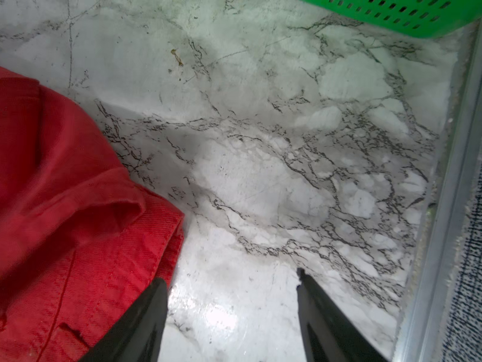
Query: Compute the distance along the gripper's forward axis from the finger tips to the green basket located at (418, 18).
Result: I'd say 115 mm.
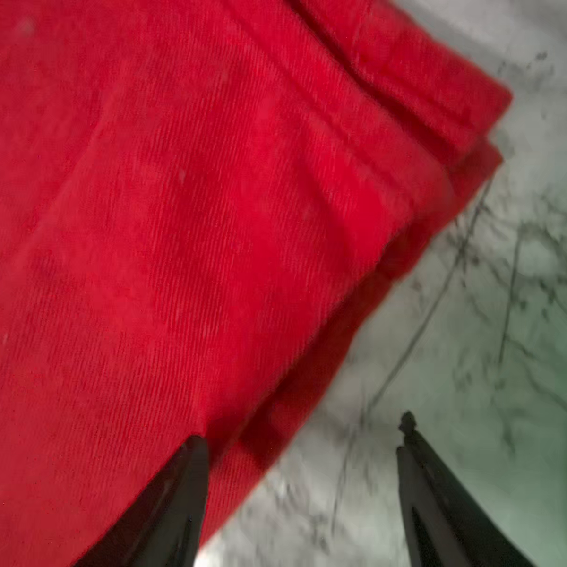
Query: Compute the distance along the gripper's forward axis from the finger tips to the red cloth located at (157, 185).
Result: I'd say 44 mm.
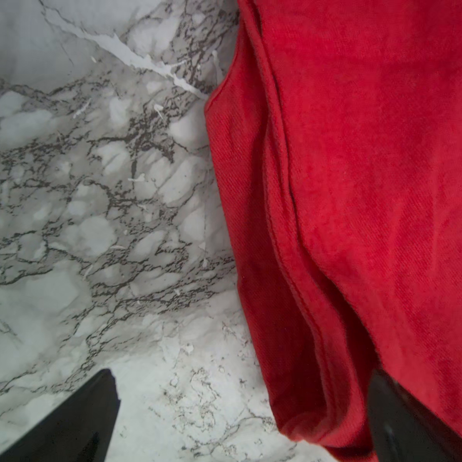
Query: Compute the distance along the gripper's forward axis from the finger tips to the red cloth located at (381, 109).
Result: I'd say 80 mm.
